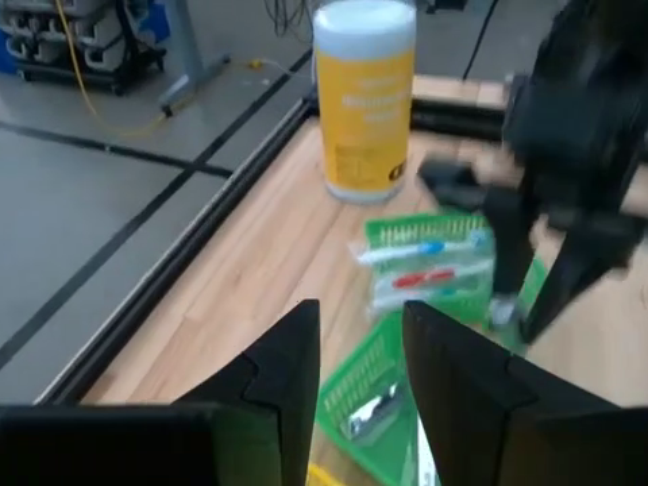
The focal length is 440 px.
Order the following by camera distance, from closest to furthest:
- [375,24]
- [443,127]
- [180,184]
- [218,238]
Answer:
[375,24], [218,238], [443,127], [180,184]

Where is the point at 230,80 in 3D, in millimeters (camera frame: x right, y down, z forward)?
(-598, -1036, 2788)

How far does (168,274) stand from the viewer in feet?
1.557

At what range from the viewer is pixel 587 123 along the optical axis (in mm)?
201

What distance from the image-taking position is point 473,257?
411mm

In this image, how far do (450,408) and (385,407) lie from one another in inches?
11.95

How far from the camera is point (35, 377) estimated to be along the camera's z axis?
1374mm

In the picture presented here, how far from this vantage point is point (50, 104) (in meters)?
2.722

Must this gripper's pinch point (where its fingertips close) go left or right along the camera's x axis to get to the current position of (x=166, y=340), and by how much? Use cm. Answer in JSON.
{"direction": "left", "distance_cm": 16.7}

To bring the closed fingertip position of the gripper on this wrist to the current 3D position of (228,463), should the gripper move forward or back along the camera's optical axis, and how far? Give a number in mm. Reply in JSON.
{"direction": "back", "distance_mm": 69}

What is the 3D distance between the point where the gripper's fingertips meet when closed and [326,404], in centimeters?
23.2

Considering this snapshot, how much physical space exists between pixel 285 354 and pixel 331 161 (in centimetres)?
47.7

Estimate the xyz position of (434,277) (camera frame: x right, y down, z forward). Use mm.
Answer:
(96, 30, 381)

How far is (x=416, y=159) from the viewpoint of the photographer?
2.014 feet

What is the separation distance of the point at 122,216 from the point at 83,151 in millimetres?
678

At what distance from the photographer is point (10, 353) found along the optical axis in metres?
1.441

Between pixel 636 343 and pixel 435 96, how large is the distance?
47.9cm

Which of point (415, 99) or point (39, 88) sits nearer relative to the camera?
point (415, 99)

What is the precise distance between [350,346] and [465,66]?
2.675m

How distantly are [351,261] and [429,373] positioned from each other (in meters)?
0.404

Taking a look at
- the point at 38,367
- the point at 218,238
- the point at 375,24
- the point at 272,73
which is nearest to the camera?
the point at 375,24

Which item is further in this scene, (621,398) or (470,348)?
(621,398)

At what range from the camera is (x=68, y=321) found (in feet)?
4.980

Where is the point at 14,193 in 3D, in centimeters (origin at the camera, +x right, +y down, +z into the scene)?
(-148.9, -23.7, 208.3)

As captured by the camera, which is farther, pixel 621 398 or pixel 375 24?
pixel 375 24

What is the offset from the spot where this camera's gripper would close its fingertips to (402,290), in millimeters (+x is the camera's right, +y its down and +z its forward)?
(56, 20, 256)

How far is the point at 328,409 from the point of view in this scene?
1.051 ft
